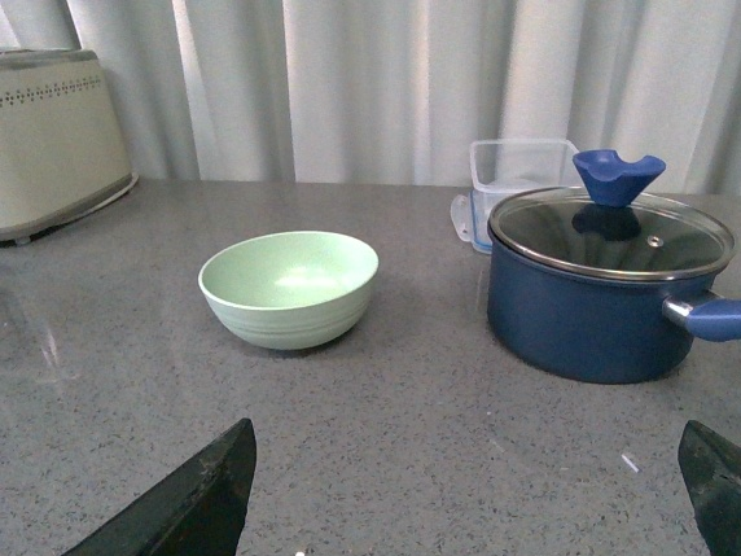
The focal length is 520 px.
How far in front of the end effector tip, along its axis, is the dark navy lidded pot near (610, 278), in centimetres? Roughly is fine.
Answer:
21
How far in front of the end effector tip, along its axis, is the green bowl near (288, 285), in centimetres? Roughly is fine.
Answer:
33
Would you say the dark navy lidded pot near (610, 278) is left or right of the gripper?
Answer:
right
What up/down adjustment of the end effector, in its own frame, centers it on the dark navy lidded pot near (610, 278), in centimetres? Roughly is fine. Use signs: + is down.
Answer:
7
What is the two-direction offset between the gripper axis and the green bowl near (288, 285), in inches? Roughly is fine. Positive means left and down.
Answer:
(5, 5)
